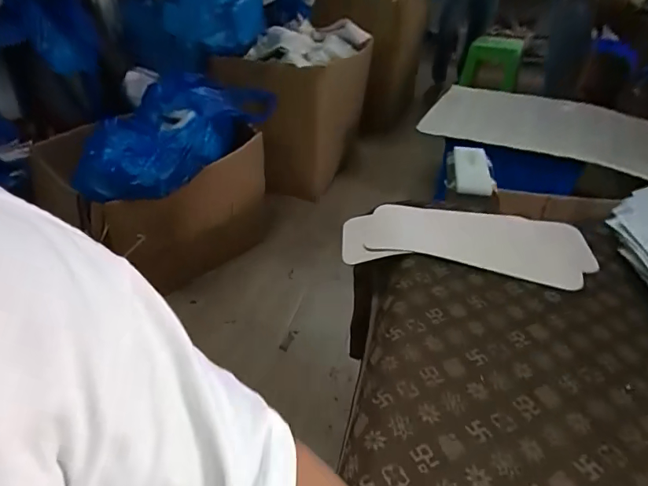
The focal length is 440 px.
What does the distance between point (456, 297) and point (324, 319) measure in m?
1.47

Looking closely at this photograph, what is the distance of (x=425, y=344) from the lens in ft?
1.71

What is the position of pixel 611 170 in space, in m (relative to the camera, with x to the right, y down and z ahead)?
(1.098, -0.280, 1.782)

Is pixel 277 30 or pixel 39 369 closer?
pixel 39 369

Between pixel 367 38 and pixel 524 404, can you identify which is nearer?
pixel 524 404

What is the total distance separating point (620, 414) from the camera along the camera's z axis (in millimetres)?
461

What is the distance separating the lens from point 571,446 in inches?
16.89

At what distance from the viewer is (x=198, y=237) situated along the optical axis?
1839mm

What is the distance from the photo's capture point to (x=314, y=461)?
11.38 inches

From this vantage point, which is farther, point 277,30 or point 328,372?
point 277,30

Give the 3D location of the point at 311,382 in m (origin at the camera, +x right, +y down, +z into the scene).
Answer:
(-0.041, 0.433, 1.360)

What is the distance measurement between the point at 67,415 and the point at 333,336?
6.149 ft

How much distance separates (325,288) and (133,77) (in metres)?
1.21

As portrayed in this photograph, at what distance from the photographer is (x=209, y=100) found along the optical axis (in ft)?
4.73

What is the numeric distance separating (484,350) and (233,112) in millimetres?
1111

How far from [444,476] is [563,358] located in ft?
0.70

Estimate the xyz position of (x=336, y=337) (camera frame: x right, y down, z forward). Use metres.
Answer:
(0.051, 0.429, 1.992)

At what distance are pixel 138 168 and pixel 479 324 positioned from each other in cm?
94.2

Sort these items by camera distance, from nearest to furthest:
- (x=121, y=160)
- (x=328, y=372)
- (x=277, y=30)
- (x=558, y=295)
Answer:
(x=558, y=295) < (x=121, y=160) < (x=328, y=372) < (x=277, y=30)

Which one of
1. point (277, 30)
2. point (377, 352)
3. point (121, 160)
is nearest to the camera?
point (377, 352)

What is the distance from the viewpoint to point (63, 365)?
0.15m

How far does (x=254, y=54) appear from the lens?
170.9cm

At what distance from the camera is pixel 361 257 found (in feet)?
2.22
